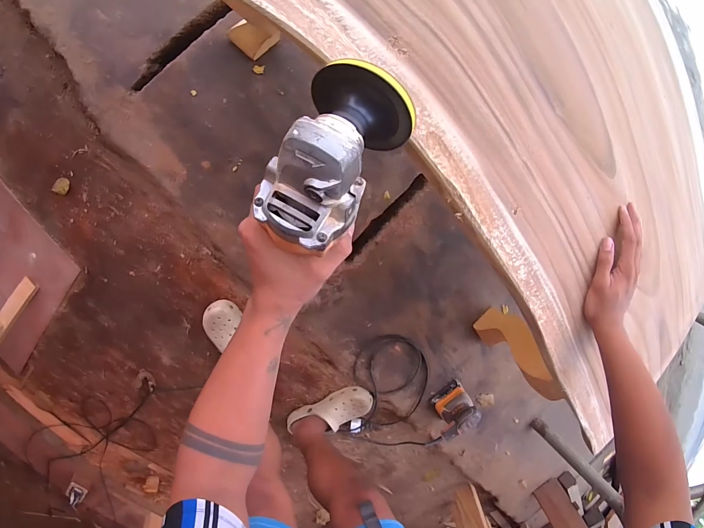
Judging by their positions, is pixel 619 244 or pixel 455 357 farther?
pixel 455 357

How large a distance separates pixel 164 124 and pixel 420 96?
22.83 inches

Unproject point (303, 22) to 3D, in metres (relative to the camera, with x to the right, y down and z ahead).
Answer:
(-0.034, -0.184, 0.229)

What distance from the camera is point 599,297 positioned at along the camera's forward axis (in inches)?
13.96

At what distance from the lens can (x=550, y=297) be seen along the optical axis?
35.9cm

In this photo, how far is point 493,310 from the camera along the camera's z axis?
928 millimetres

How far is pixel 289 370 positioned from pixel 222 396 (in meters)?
0.65

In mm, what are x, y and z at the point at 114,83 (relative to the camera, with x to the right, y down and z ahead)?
(-480, -383, 563)

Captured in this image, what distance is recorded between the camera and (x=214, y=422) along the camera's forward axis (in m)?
0.30

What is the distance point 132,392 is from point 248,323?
85.0cm

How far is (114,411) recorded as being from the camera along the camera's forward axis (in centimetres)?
89.0

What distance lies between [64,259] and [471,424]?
1.17 m

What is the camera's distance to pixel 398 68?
0.26 meters

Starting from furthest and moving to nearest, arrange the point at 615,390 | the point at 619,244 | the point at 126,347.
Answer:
the point at 126,347, the point at 619,244, the point at 615,390

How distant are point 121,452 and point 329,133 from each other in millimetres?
1269

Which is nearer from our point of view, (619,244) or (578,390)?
(619,244)

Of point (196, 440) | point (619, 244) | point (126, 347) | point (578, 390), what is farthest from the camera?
point (126, 347)

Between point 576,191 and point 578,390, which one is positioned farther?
point 578,390

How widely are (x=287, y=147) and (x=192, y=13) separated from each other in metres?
0.65

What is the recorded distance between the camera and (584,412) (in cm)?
45.9

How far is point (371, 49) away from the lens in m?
0.25

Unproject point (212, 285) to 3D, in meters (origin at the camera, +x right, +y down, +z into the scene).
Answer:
(-0.324, 0.048, 0.799)

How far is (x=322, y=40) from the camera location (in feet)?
0.78
